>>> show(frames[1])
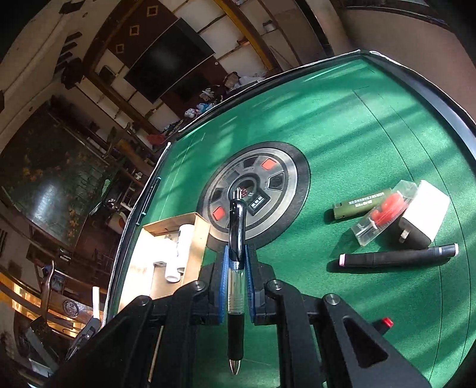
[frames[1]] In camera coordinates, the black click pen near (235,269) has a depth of 11.4 cm.
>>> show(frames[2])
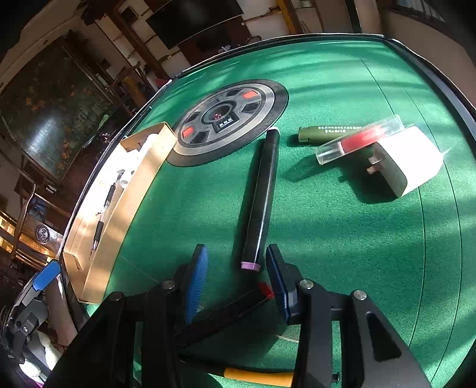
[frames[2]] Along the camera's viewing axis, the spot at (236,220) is 16.3 cm out.
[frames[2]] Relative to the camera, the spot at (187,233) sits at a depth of 18.0 cm.
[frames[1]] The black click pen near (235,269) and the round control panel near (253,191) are 20.4 cm apart.
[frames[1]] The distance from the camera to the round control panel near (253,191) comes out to 30.7 cm.
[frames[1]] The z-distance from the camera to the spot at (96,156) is 262.7 cm.
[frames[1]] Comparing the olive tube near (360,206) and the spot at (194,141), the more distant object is the spot at (194,141).
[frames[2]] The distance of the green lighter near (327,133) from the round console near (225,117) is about 16.7 cm.
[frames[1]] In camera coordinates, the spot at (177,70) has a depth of 185.1 cm.
